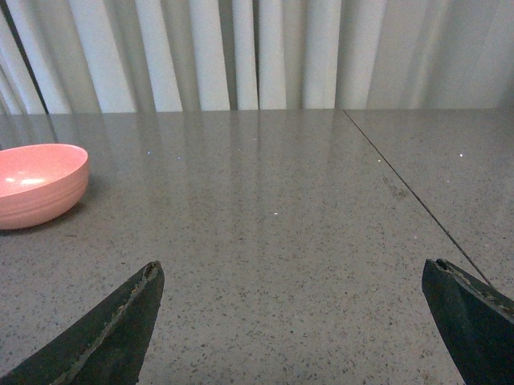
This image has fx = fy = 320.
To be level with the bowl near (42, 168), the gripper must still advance 277 mm.
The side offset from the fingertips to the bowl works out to 273 mm to the left.
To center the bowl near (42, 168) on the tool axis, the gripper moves 273 mm to the left and 96 mm down.
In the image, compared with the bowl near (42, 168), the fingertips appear lower.
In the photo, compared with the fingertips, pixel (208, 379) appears lower.
